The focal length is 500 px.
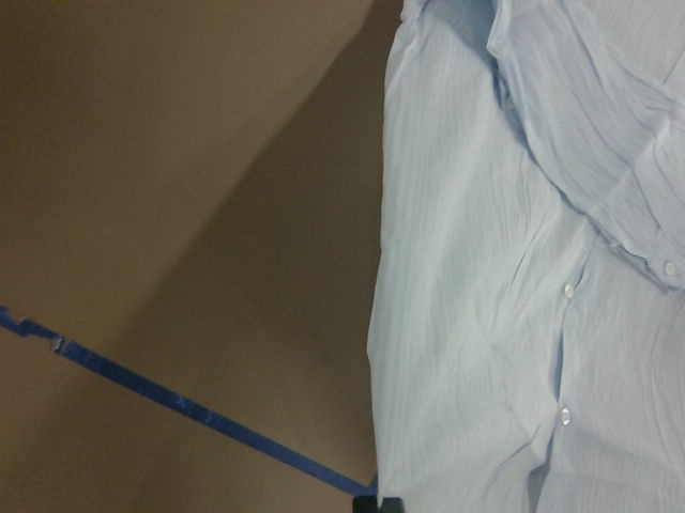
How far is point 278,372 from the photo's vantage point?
324 millimetres

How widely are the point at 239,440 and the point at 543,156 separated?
10.80 inches

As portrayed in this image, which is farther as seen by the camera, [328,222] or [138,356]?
[328,222]

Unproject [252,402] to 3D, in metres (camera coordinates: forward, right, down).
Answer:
(0.318, -0.058, 0.092)

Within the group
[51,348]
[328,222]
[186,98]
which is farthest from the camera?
[328,222]

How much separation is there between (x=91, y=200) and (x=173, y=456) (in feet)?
0.532

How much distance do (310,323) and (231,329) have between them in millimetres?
52

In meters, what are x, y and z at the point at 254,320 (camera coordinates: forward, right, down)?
(0.318, -0.057, 0.039)

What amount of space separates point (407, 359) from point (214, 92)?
200 mm

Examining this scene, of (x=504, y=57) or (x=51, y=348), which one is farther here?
(x=504, y=57)

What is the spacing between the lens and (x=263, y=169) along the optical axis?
1.042 feet

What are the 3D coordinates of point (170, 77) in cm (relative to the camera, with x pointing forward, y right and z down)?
(30.2, -10.5, -11.1)

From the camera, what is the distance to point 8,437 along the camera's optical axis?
275 millimetres

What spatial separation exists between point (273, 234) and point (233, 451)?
5.54 inches

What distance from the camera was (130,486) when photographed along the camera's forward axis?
29.7cm

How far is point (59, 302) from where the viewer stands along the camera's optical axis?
28.3 cm

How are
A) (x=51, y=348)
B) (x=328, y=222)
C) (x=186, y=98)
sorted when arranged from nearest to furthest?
1. (x=51, y=348)
2. (x=186, y=98)
3. (x=328, y=222)

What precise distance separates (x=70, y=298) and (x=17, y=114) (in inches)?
4.21

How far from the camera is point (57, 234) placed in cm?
28.3

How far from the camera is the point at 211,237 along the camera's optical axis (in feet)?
1.012

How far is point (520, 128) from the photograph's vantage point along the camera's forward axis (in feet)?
1.079

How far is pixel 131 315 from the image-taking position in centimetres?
29.5

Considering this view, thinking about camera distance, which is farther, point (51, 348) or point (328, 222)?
point (328, 222)
